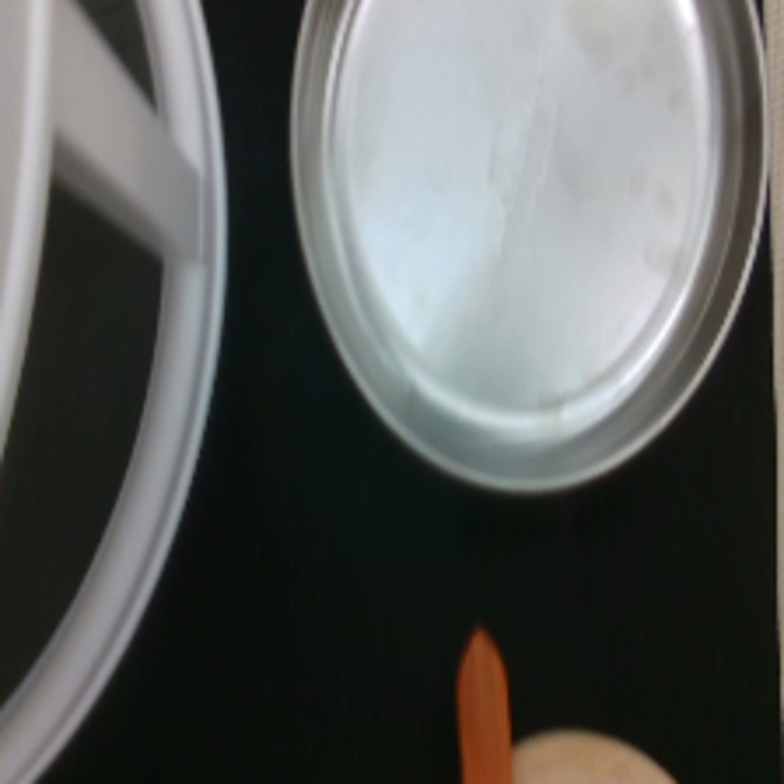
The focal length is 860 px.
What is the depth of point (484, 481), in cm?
30.2
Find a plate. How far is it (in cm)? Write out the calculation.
Location: (537, 236)
Edges: (302, 246), (754, 246)
Apparent size = 754 − 302 = 452 px
Actual size ≈ 16.1 cm
Distance = focal length × actual size / apparent size = 860 × 16.1 / 452 = 30.6 cm
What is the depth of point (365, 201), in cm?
31.2
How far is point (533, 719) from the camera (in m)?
0.308
